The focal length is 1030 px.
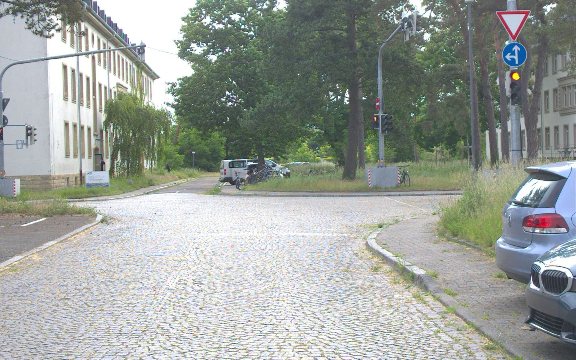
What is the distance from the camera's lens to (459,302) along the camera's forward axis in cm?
1112

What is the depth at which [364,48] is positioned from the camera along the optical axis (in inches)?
2152

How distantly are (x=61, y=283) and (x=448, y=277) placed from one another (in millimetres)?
5141

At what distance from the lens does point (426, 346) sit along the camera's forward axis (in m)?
8.65

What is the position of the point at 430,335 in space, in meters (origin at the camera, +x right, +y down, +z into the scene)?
(1.29, 1.42, 9.24)

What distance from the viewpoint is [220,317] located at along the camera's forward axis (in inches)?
398

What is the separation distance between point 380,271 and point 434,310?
365 centimetres

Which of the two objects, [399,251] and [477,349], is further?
[399,251]

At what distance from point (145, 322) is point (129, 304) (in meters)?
1.44

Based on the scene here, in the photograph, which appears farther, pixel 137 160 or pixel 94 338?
pixel 137 160

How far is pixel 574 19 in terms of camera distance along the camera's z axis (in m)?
27.7

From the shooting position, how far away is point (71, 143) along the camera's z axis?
6095 cm

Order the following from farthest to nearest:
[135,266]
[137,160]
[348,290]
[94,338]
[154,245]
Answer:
[137,160]
[154,245]
[135,266]
[348,290]
[94,338]

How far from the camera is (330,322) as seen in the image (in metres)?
9.74

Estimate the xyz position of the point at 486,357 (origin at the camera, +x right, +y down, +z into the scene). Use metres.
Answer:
(1.64, 1.46, 8.38)

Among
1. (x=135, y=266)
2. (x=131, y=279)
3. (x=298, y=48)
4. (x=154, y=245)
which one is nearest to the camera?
(x=131, y=279)

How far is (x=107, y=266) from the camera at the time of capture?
15696mm

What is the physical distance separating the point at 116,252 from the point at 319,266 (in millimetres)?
4688

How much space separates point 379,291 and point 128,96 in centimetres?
6739

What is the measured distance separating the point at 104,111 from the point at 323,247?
2299 inches

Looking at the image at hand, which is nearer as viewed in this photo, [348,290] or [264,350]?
[264,350]

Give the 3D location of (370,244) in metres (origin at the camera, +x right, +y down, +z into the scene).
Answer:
(1.57, 1.27, 19.31)

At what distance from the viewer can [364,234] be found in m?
21.9
